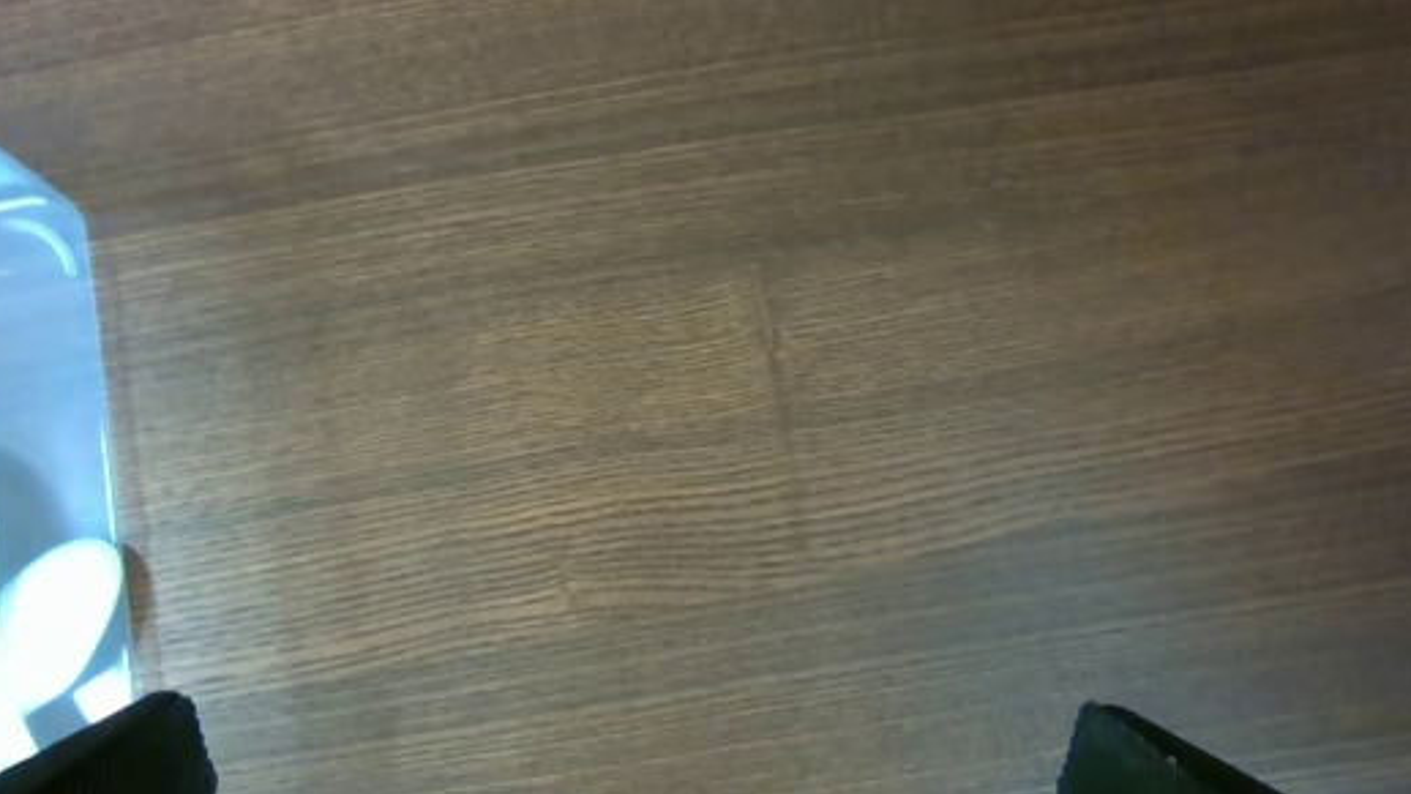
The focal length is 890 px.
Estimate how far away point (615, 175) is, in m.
0.292
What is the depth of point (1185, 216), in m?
0.291
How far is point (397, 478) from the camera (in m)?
0.274
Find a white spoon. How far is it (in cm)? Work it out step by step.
Location: (61, 596)
Opposite edges: (3, 592), (96, 644)
Size in pixels = √((96 − 3)² + (644 − 592)²) = 107 px
Physical size ≈ 3.0 cm
Distance from the camera = focal length × physical size ÷ size in pixels = 890 × 3.0 ÷ 107 = 25.0 cm
